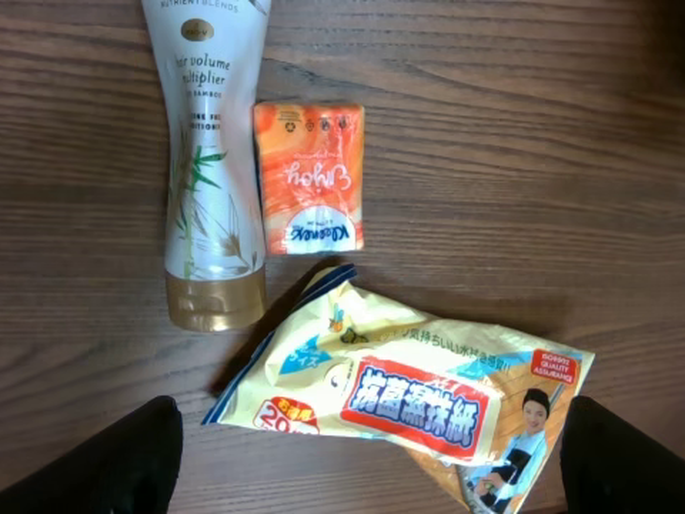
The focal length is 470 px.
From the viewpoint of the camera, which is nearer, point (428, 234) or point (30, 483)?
point (30, 483)

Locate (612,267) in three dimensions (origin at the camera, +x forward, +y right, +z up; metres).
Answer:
(0.319, 0.192, -0.008)

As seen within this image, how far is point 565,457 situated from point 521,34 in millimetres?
228

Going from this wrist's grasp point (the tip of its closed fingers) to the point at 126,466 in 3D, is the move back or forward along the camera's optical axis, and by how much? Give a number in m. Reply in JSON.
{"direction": "back", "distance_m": 0.020}

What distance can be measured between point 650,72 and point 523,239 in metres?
0.123

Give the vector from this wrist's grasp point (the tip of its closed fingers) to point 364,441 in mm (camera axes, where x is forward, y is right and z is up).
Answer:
(244, 13, -102)

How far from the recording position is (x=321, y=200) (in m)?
0.229

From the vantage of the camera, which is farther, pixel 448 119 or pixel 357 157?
pixel 448 119

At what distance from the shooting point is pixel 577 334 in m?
0.338

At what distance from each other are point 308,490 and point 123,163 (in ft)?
0.859

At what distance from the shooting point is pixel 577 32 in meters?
0.250

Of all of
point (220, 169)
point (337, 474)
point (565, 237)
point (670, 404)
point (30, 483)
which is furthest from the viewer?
point (670, 404)

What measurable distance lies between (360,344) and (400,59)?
15.9cm

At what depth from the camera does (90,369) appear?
275 mm

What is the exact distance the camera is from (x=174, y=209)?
0.208 metres

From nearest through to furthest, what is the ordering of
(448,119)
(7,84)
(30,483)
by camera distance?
1. (30,483)
2. (7,84)
3. (448,119)

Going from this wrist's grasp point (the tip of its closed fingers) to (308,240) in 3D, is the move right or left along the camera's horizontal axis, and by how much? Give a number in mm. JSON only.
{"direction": "left", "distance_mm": 21}

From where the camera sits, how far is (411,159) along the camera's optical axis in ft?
0.857

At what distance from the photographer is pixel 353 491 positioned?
1.171 ft

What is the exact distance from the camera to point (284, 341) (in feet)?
0.858

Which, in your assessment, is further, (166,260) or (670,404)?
(670,404)

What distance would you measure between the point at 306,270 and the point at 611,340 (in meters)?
0.247

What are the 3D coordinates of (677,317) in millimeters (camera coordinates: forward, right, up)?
(351, 265, -48)

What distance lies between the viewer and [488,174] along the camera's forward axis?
27.4 centimetres

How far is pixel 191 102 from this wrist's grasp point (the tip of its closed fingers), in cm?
14.4

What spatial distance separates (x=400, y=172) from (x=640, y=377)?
0.921 feet

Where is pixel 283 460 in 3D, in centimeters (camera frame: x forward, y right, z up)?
(33.1, -4.2, -14.5)
